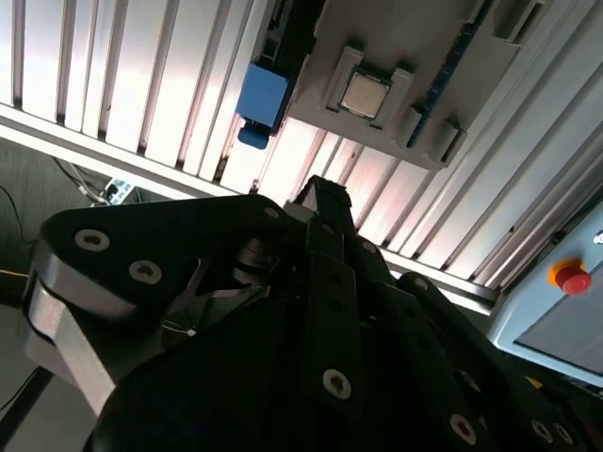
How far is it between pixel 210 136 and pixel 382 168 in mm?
174

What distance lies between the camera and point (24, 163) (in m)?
1.311

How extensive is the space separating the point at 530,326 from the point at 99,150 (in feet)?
1.690

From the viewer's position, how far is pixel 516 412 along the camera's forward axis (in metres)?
0.080

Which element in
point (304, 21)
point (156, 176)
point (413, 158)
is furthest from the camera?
point (156, 176)

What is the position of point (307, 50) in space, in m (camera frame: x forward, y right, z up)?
(0.182, 0.004, 0.085)

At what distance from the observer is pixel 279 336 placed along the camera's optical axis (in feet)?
0.255

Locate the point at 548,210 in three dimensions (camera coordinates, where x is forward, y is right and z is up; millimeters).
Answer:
(398, 268, 15)

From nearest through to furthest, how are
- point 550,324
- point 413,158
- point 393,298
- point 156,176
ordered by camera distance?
point 393,298 → point 413,158 → point 156,176 → point 550,324

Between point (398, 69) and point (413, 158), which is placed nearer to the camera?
point (398, 69)

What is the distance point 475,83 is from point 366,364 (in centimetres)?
32.2

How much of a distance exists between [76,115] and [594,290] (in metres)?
0.573

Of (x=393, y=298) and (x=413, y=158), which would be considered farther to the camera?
(x=413, y=158)

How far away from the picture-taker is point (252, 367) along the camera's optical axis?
68mm

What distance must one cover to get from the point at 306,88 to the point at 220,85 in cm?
8.1

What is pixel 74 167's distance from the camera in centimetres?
130.5

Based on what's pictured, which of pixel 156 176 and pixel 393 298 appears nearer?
pixel 393 298

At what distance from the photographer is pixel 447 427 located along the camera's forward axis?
0.064 meters

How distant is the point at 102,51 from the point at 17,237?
1488 mm

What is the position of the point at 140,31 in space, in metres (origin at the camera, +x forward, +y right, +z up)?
(0.322, -0.138, 0.168)

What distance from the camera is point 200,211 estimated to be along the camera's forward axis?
0.099m

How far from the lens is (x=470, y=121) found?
34.5 centimetres

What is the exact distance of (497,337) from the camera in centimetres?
44.1
